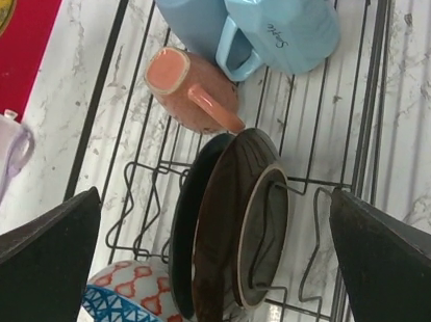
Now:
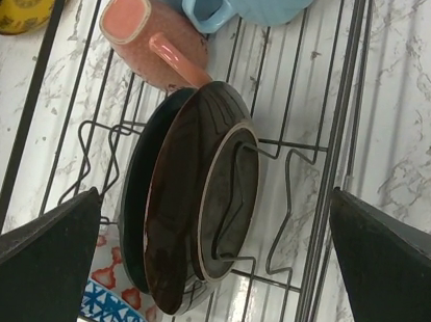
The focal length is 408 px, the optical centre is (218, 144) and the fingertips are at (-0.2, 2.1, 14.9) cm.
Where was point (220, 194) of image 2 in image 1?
[255, 229]
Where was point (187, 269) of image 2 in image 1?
[224, 299]
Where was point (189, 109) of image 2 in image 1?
[228, 154]
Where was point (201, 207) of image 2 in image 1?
[240, 240]
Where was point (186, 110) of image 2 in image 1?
[225, 155]
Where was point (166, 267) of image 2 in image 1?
[208, 296]
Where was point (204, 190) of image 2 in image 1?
[243, 226]
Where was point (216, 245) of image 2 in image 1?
[252, 275]
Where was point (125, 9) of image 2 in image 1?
[167, 64]
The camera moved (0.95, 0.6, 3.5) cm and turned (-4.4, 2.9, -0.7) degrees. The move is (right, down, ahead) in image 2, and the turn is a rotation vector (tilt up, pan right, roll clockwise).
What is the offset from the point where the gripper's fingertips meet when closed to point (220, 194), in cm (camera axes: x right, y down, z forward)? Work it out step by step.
In image 1: (255, 229)
Lens distortion: small
Without the rotation = (255, 229) rotated by (4.4, -2.9, 0.7) degrees = (233, 197)
Parallax in x = 233 - 220 = 13 px
Pixels from centre = 233 - 218 = 15 px
Depth = (focal length × move right - pixels from centre × move ahead) / parallax = (408 × 0.95 - 15 × 3.5) / 13 = (387.6 - 52.5) / 13 = 335.1 / 13 = 25.8 cm
Right of the camera = (x - centre x) × depth / focal length = (220 - 218) × 25.8 / 408 = 0.1 cm
Down from the camera = (y - centre y) × depth / focal length = (194 - 144) × 25.8 / 408 = 3.2 cm
From the fingertips = (right, down, depth) - fingertips = (0.1, 3.2, 25.8) - (-0.2, 2.1, 14.9) = (0.3, 1.1, 10.9) cm
Between the fingers? no
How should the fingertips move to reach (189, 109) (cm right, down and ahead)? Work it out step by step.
In image 1: (228, 154)
Lens distortion: small
Without the rotation = (228, 154) rotated by (4.4, -2.9, 0.7) degrees = (207, 123)
Parallax in x = 207 - 189 = 18 px
Pixels from centre = 207 - 218 = -11 px
Depth = (focal length × move right - pixels from centre × move ahead) / parallax = (408 × 0.95 - (-11) × 3.5) / 18 = (387.6 - (-38.5)) / 18 = 426.1 / 18 = 23.7 cm
Right of the camera = (x - centre x) × depth / focal length = (189 - 218) × 23.7 / 408 = -1.7 cm
Down from the camera = (y - centre y) × depth / focal length = (109 - 144) × 23.7 / 408 = -2.0 cm
From the fingertips = (right, down, depth) - fingertips = (-1.7, -2.0, 23.7) - (-0.2, 2.1, 14.9) = (-1.5, -4.1, 8.8) cm
Between the fingers? no
